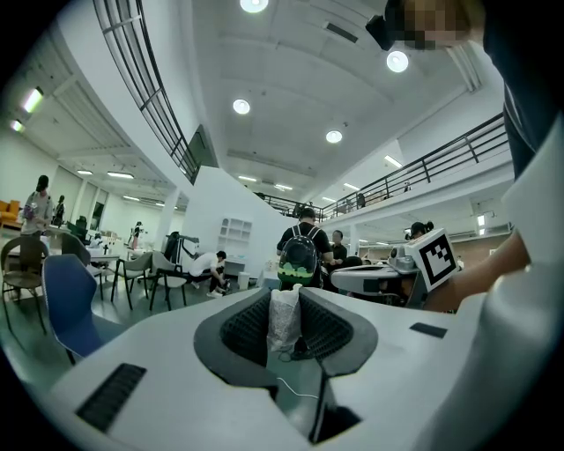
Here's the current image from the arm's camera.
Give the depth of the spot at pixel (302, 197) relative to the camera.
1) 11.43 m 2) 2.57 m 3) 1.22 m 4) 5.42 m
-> 1)
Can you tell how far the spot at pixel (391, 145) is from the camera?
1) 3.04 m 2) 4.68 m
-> 2)
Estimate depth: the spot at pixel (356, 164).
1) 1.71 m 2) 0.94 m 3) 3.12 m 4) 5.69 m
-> 4)
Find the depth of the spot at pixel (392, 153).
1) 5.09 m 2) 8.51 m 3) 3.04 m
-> 1)
